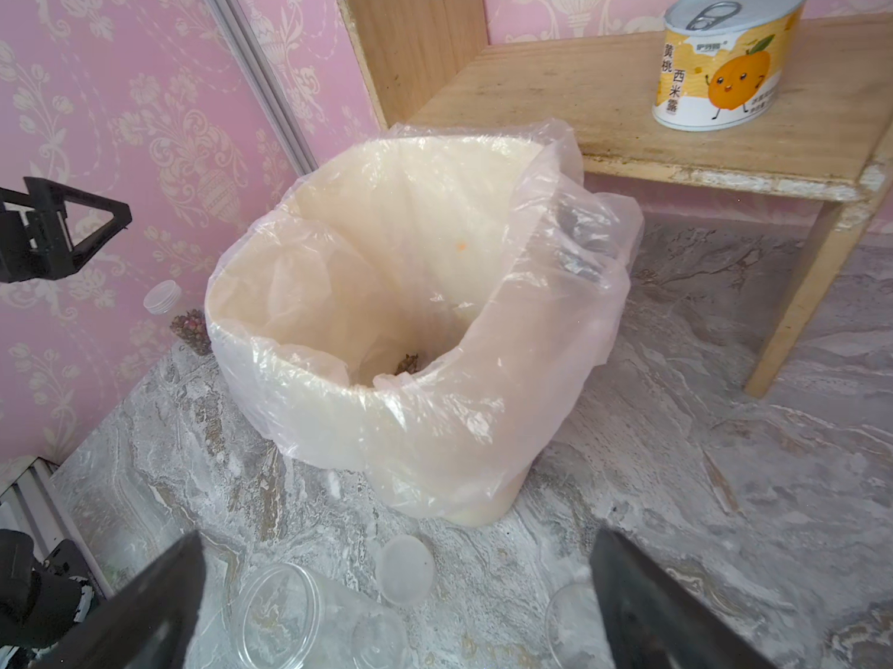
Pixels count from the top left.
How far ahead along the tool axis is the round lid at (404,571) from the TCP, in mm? 182 mm
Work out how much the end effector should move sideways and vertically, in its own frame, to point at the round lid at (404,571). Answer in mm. right: 7 mm and down: 274 mm
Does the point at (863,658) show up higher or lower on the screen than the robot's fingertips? lower
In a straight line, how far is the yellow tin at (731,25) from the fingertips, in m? 0.346 m
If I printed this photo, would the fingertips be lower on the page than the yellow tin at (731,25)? yes
